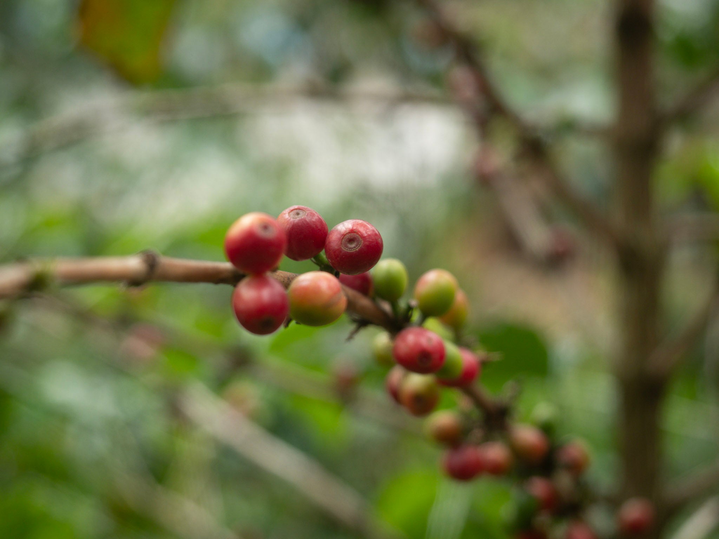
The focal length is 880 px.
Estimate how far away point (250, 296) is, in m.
0.190
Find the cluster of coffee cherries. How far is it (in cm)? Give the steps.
Pixel: (297, 244)
Opposite edges: (234, 289), (381, 243)
Apparent span = sqrt((381 - 234)^2 + (289 - 243)^2) = 154 px
Physical span: about 3.4 cm
Depth = focal length * physical span / apparent span = 880 * 3.4 / 154 = 19.4 cm
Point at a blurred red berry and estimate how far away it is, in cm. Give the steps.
Pixel: (303, 232)
Opposite edges: (295, 205), (310, 258)
Apparent span = sqrt((310 - 295)^2 + (258 - 205)^2) = 55 px
Physical span: about 1.3 cm
Depth = focal length * physical span / apparent span = 880 * 1.3 / 55 = 20.8 cm
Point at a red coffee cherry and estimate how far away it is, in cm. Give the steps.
Pixel: (255, 243)
Opposite edges: (232, 263), (277, 223)
Apparent span = sqrt((277 - 232)^2 + (263 - 223)^2) = 60 px
Physical span: about 1.3 cm
Depth = focal length * physical span / apparent span = 880 * 1.3 / 60 = 19.1 cm
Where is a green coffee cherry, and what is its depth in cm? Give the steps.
Pixel: (435, 292)
Opposite edges: (426, 315), (443, 270)
Apparent span = sqrt((443 - 426)^2 + (315 - 270)^2) = 48 px
Physical span: about 1.3 cm
Depth = focal length * physical span / apparent span = 880 * 1.3 / 48 = 23.8 cm
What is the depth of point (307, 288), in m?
0.196
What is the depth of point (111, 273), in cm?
18.3
